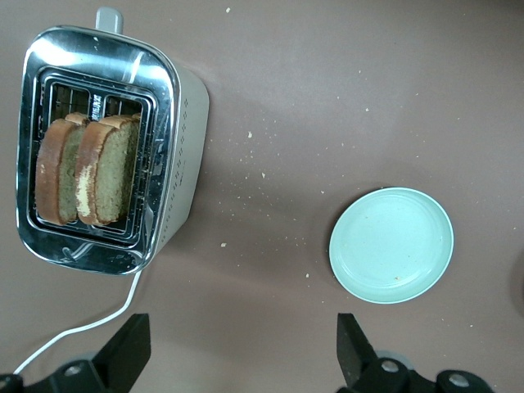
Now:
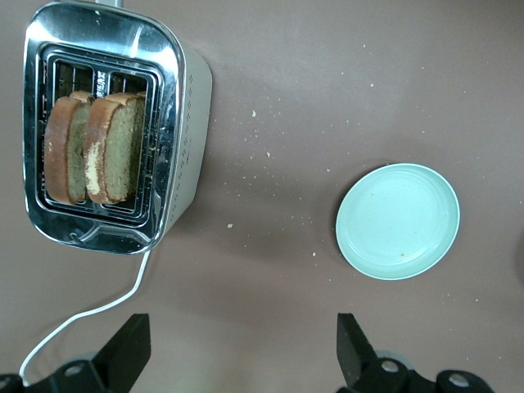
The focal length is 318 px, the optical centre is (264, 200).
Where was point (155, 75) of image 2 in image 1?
[150, 100]
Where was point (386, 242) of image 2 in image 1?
[379, 265]
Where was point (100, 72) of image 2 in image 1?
[96, 95]
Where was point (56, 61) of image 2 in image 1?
[53, 84]
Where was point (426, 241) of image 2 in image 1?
[420, 265]
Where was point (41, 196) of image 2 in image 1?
[32, 214]
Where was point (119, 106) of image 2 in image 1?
[113, 129]
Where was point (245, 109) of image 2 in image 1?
[241, 130]
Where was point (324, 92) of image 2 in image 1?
[320, 115]
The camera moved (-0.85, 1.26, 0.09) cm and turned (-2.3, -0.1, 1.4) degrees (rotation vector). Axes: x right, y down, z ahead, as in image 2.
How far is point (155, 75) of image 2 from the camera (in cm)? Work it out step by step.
Same point in image 1: (150, 100)
Lens distortion: small
Corrected for the turn = (150, 100) rotated by (2.3, 0.1, -1.4) degrees = (147, 89)
Parallax in y = 89 - 75 = 14 px
Pixels from centre = 89 - 200 = -111 px
Depth = (focal length × move down - pixels from centre × move ahead) / parallax = (318 × 1.26 - (-111) × 0.09) / 14 = (400.68 - (-9.99)) / 14 = 410.67 / 14 = 29.3 cm
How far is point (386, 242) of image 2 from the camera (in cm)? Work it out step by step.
Same point in image 1: (379, 265)
Lens distortion: small
Corrected for the turn = (379, 265) rotated by (2.3, 0.1, -1.4) degrees = (380, 249)
Parallax in y = 249 - 242 = 7 px, too small to triangulate
Depth ≈ 53.3 cm
